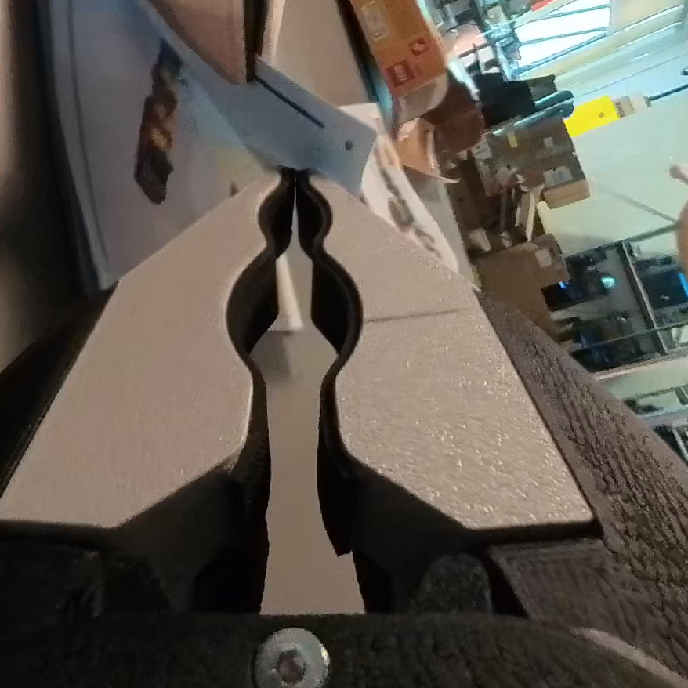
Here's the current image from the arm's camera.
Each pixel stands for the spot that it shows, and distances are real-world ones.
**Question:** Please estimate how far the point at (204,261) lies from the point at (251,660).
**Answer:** Looks like 2.4 inches.

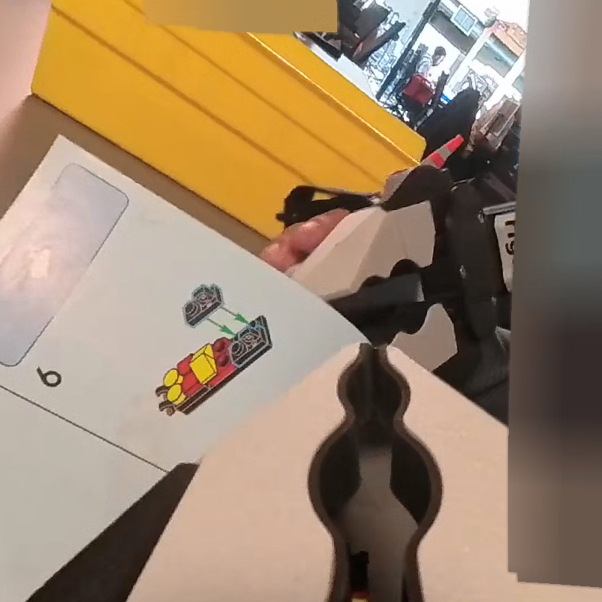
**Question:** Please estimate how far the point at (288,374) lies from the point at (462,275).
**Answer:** Looks like 5.1 inches.

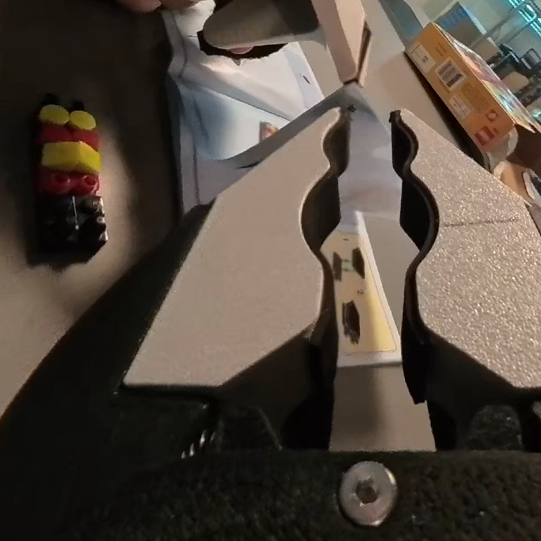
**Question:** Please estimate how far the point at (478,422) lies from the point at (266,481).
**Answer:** Looks like 1.0 inches.

